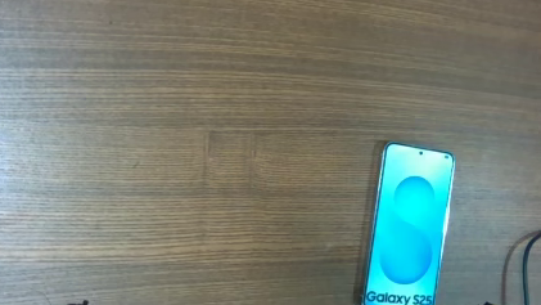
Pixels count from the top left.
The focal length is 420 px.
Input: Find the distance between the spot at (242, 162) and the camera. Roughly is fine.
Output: roughly 33 cm
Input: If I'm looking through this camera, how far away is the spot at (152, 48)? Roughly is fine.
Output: roughly 32 cm
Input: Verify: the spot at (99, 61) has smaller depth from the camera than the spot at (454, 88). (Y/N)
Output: Y
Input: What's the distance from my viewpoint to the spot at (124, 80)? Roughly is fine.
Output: roughly 32 cm
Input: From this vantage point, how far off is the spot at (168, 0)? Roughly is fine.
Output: roughly 33 cm
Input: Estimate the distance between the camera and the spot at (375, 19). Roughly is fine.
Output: roughly 36 cm
